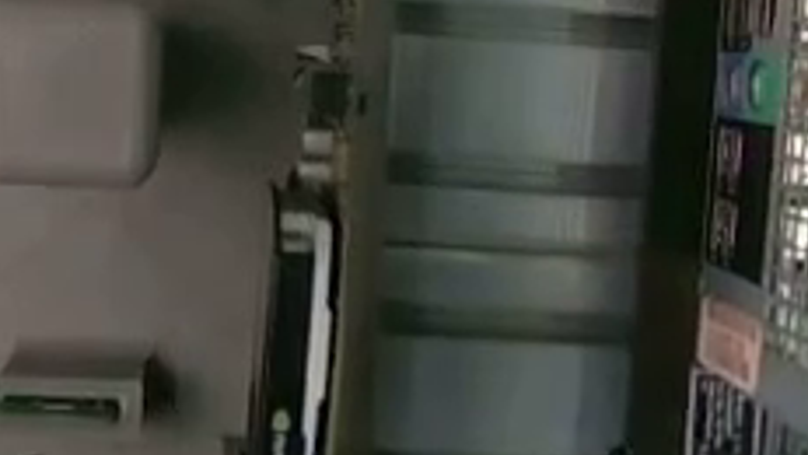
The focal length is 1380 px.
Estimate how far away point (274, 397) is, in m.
0.28
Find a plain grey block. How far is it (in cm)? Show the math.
Pixel: (64, 71)
Edge pixels: (66, 1), (66, 183)
Apparent span = 183 - 1 = 182 px
True span: about 2.8 cm
Distance from the camera = focal length * true span / apparent span = 1380 * 2.8 / 182 = 21.2 cm
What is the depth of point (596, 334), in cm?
36.7
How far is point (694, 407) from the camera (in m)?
0.35
